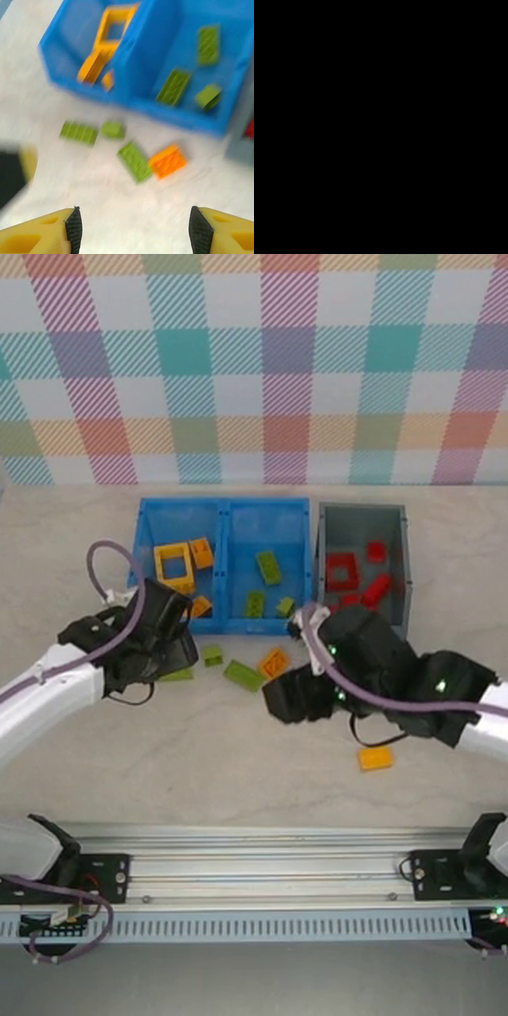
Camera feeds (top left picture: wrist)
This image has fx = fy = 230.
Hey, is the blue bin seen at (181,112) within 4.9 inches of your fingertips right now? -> no
